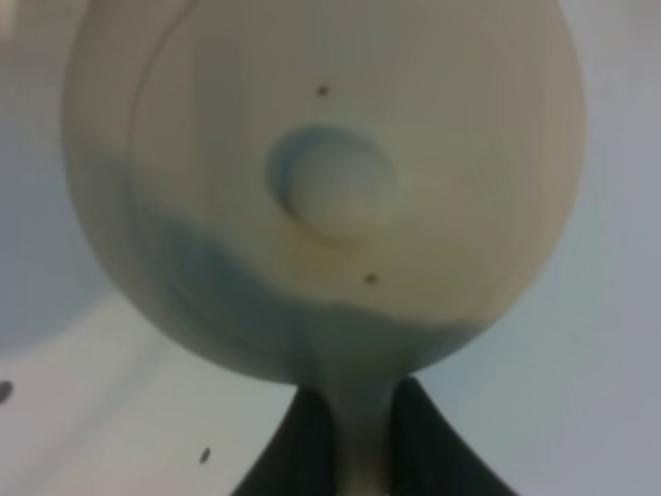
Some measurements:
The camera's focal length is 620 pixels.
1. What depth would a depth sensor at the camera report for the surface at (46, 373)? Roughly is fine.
Maybe 0.18 meters.
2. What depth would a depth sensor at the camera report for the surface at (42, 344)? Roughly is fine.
Maybe 0.17 meters.
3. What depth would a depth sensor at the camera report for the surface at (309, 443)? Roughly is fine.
Maybe 0.09 meters.
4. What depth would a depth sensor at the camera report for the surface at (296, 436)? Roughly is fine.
Maybe 0.09 meters.
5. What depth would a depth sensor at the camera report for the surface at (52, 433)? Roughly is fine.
Maybe 0.19 meters.
